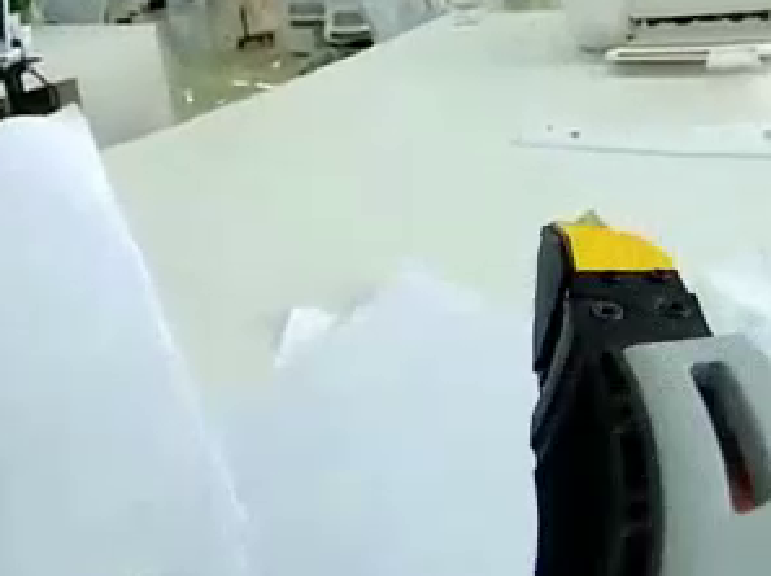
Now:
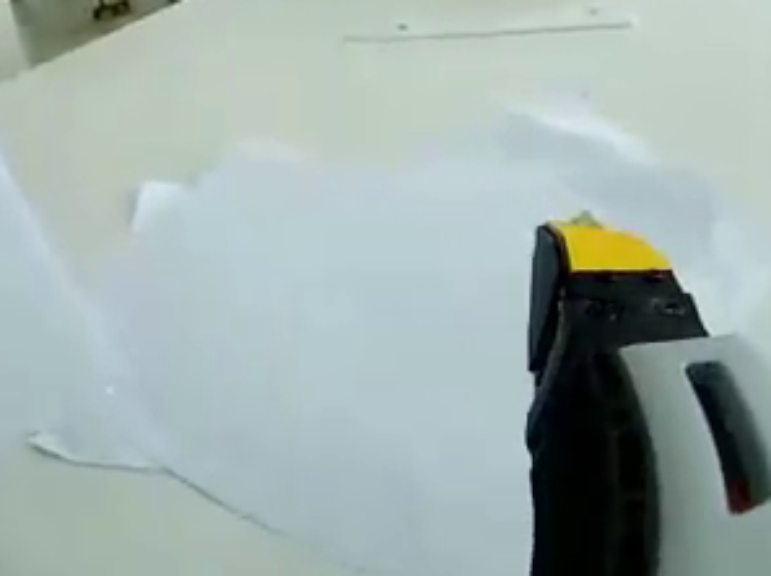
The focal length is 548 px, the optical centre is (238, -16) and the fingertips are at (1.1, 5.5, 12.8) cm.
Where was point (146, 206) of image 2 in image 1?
[294, 337]
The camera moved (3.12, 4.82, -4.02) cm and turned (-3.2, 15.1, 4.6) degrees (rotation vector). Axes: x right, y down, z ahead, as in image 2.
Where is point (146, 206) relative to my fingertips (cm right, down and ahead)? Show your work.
In image 1: (294, 337)
Lens distortion: too large to triangulate
Estimated depth ≈ 32.3 cm
Right of the camera ≈ -5.8 cm
Down from the camera ≈ 14.1 cm
Offset = (right, down, depth) − fingertips = (-5.8, 14.1, 32.3) − (1.1, 5.5, 12.8) = (-6.9, 8.6, 19.5) cm
Between the fingers? no
